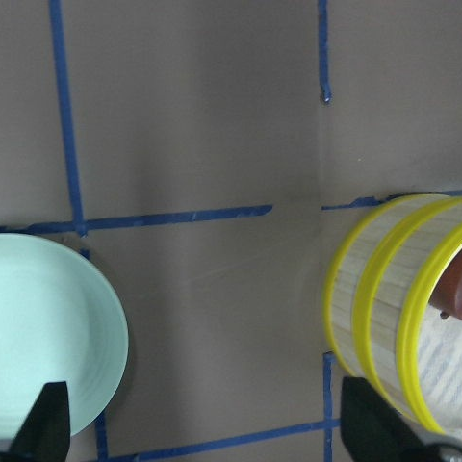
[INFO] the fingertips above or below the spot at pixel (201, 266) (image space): Below
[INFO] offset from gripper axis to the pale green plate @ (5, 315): Left: 161 millimeters / down: 45 millimeters
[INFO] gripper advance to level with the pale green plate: 239 millimeters
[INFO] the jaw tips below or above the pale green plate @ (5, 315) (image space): Below
